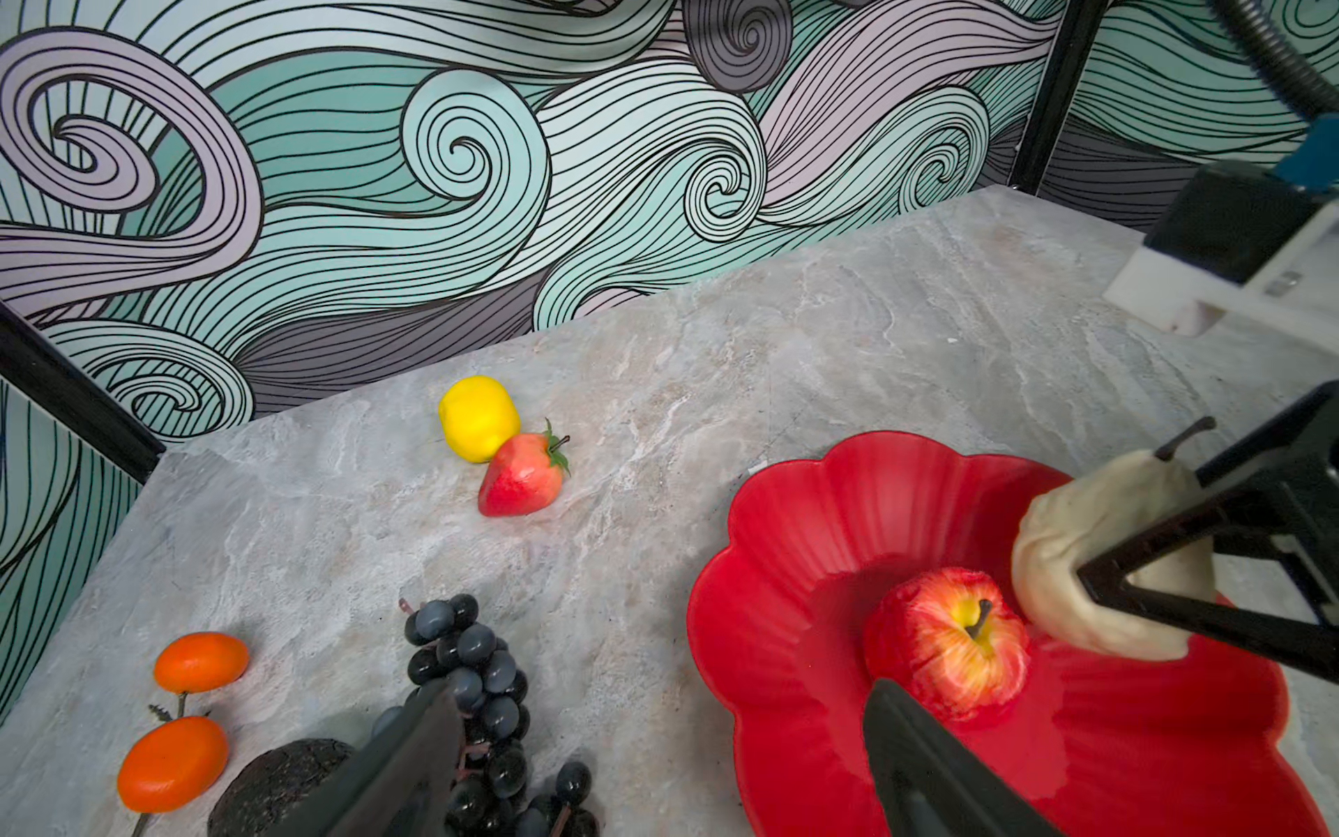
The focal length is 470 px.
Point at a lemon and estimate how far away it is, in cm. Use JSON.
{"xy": [476, 408], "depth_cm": 39.5}
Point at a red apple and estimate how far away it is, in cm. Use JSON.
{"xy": [946, 637], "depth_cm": 21.3}
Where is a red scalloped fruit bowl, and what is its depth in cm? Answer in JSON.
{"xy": [1132, 748], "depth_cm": 21.9}
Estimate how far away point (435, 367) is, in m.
0.55
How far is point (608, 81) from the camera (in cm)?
47.5
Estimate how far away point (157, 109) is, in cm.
38.1
